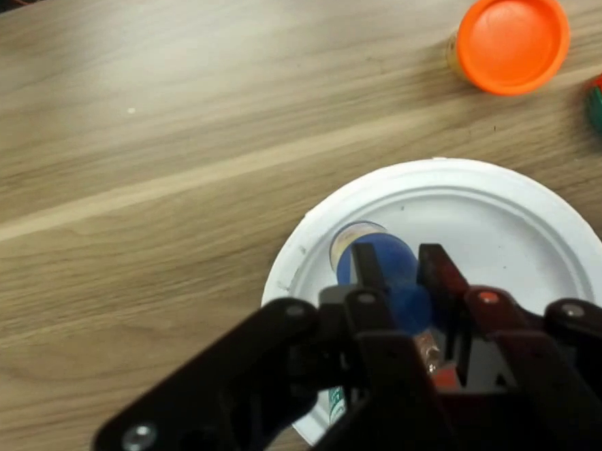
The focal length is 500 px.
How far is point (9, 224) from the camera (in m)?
0.320
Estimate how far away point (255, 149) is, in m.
0.306
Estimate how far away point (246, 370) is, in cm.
9.8
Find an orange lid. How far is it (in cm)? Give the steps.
Pixel: (513, 31)
Edges: (461, 66), (564, 14)
Span in the image = sqrt((564 - 461)^2 + (66 - 14)^2) = 115 px
Real span: about 5.2 cm
Distance from the camera = focal length * real span / span in the image = 500 * 5.2 / 115 = 22.6 cm
